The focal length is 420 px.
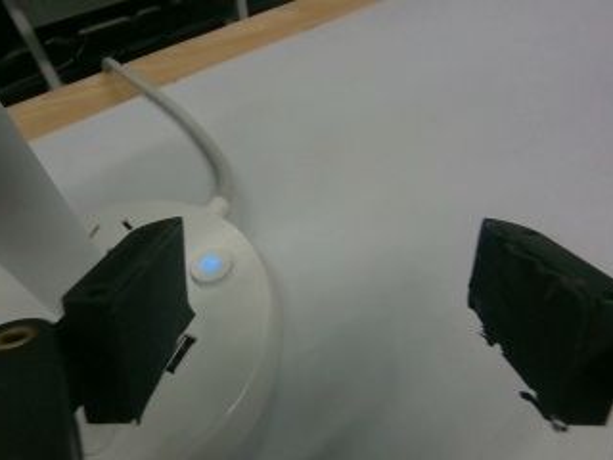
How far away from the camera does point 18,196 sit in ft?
0.307

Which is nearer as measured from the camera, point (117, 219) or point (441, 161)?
point (117, 219)

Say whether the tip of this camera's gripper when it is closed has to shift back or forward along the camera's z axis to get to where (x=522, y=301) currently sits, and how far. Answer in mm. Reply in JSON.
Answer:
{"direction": "back", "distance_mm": 32}

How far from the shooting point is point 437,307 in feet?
0.568

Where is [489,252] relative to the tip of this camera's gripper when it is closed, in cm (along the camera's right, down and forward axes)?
(3.5, -0.3, -2.1)

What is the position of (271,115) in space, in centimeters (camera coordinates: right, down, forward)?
(-2.3, -7.4, 26.8)

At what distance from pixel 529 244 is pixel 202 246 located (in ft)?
0.380

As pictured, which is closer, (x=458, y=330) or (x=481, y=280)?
(x=481, y=280)

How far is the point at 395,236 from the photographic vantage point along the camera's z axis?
0.651ft

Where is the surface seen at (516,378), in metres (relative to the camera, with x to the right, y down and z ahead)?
(0.076, 0.054, 0.153)

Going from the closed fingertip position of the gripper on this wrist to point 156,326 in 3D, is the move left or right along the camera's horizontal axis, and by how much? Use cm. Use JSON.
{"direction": "left", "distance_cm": 3.5}

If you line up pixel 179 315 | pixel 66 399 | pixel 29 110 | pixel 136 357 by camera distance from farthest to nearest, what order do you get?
pixel 29 110 > pixel 179 315 > pixel 136 357 > pixel 66 399

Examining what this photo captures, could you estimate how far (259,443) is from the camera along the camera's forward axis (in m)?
0.142

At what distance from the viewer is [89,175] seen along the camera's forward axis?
240 mm

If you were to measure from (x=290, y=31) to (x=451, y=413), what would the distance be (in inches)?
12.46

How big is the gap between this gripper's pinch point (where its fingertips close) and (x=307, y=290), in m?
0.070

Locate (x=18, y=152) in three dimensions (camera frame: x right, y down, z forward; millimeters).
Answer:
(-65, -18, 91)

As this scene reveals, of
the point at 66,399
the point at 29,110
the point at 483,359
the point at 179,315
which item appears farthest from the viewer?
the point at 29,110

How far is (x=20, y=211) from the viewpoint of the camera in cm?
9.5

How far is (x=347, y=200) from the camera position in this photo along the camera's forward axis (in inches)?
8.48

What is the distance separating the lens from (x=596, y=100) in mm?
260

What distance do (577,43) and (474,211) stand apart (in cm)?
19.7

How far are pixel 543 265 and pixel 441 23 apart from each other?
0.319m

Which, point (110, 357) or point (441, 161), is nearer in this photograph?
point (110, 357)

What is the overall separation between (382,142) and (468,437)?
0.523 feet

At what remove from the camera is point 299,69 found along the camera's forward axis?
0.303 meters

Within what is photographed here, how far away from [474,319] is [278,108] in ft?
0.581
